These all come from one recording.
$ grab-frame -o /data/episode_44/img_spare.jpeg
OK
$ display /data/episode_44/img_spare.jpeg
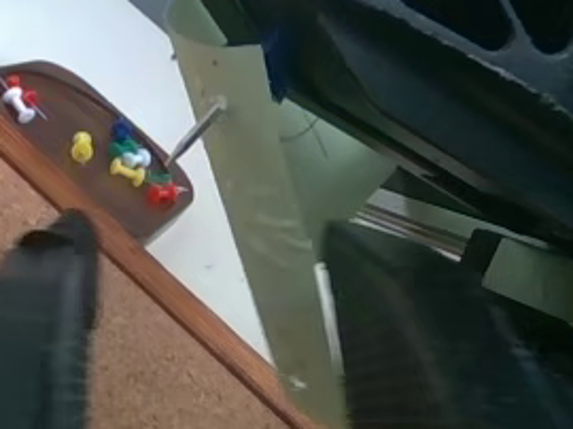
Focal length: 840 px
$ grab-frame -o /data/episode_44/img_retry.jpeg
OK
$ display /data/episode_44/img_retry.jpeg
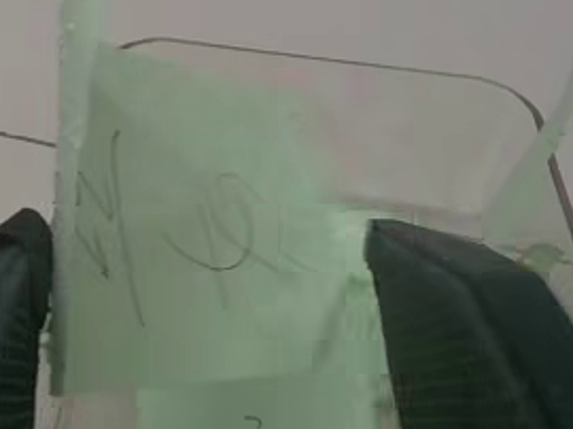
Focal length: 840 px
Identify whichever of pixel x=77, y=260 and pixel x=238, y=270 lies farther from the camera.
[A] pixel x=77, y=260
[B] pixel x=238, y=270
B
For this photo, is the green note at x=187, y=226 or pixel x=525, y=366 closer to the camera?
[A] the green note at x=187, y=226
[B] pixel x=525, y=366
B
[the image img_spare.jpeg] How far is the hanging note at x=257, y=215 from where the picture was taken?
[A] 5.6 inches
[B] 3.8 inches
B
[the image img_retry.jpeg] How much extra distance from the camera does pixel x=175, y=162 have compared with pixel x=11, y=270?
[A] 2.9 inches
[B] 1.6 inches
B
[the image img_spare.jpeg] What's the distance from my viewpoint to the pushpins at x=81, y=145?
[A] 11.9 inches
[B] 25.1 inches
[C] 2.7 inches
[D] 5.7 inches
A
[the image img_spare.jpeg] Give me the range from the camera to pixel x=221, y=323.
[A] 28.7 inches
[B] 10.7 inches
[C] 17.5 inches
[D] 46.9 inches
B
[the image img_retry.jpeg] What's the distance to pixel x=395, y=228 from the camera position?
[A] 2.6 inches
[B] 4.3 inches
B
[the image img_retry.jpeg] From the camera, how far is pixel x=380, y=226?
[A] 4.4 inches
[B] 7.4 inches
A
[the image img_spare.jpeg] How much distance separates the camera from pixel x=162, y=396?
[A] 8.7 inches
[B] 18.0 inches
A
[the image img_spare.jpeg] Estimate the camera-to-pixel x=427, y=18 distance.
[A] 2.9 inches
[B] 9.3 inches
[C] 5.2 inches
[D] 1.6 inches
A
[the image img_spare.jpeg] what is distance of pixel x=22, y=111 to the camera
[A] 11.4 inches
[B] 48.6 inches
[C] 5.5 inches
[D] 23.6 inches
A
